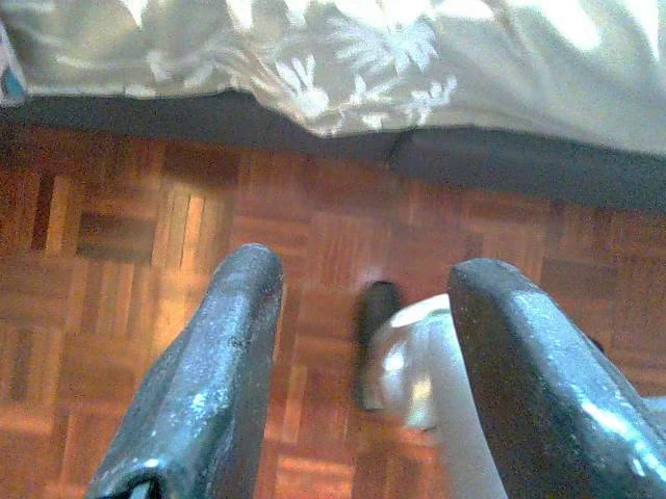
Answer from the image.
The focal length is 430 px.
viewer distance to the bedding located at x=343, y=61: 315 millimeters
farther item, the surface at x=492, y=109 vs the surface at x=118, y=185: The surface at x=118, y=185
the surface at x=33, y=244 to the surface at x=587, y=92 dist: 822 millimeters
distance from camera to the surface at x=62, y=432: 711 millimeters
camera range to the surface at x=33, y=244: 713 millimeters
